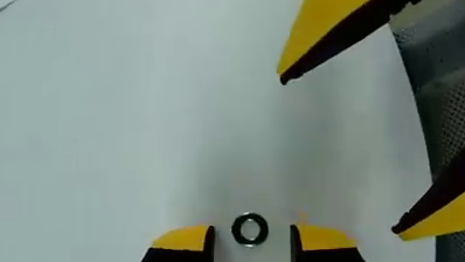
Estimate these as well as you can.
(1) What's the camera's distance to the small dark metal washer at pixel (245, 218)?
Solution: 12.8 cm.
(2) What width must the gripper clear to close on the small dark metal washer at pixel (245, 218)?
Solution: 2.0 cm.
